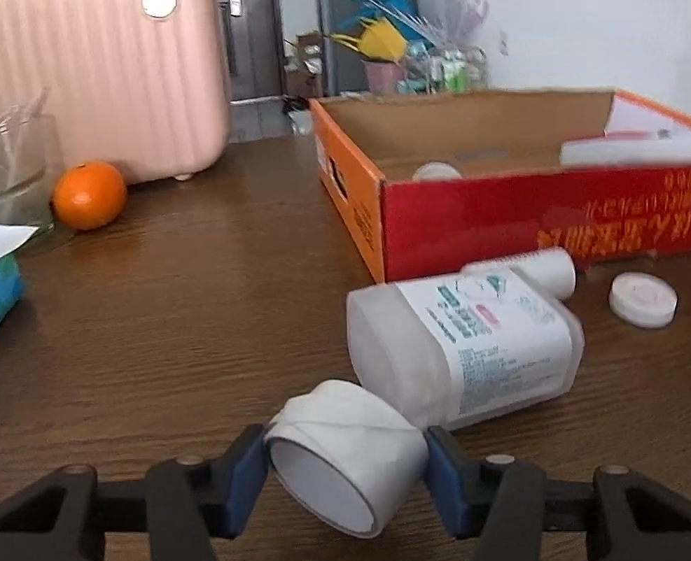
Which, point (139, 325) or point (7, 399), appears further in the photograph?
point (139, 325)

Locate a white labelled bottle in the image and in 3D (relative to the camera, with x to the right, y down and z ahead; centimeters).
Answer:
(463, 346), at (4.2, 2.3, 18.4)

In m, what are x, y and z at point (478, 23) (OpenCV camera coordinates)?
(0.556, -1.093, 1.977)

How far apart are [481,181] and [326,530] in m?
0.177

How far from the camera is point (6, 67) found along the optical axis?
1.256ft

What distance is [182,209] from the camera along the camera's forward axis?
0.434m

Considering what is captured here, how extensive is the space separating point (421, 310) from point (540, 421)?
0.233ft

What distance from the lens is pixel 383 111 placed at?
45.6cm

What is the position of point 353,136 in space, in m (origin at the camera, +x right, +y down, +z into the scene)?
(0.007, -0.130, 0.462)

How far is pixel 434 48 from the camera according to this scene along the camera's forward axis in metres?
2.101

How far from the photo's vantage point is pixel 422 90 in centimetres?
215.2

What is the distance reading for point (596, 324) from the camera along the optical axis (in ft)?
0.844

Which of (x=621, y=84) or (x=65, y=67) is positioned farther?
(x=621, y=84)

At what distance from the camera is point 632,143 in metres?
0.321

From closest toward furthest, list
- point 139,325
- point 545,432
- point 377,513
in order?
point 377,513 → point 545,432 → point 139,325

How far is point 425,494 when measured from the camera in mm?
178

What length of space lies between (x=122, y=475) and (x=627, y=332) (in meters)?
0.256

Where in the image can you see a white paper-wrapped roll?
(344, 462)

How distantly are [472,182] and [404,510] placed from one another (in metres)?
0.159
